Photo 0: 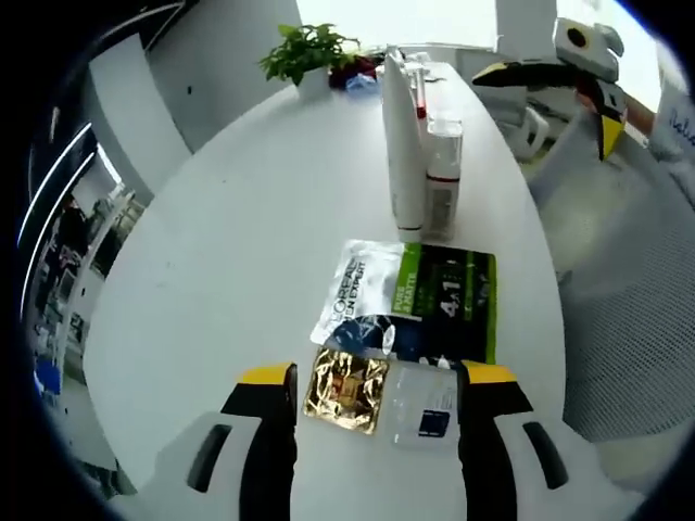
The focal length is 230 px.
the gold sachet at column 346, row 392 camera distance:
16.8 cm
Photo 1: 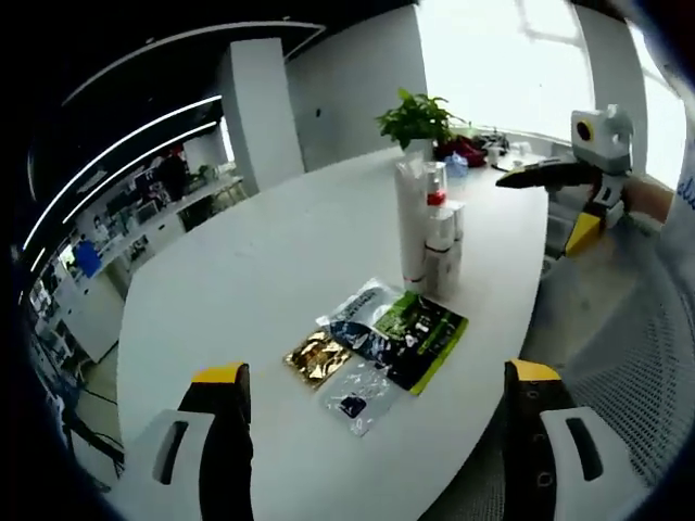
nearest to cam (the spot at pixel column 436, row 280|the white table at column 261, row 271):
the spot at pixel column 436, row 280
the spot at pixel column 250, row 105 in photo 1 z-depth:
187.0 cm
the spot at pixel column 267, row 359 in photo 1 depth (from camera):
25.5 cm
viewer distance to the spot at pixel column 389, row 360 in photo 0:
17.7 cm
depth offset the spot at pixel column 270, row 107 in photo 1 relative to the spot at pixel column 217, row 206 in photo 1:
-50.4 cm
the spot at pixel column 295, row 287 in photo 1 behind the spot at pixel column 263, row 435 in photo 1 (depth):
19.5 cm
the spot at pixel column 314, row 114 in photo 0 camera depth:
55.9 cm
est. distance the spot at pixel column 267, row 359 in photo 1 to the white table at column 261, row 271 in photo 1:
21.7 cm
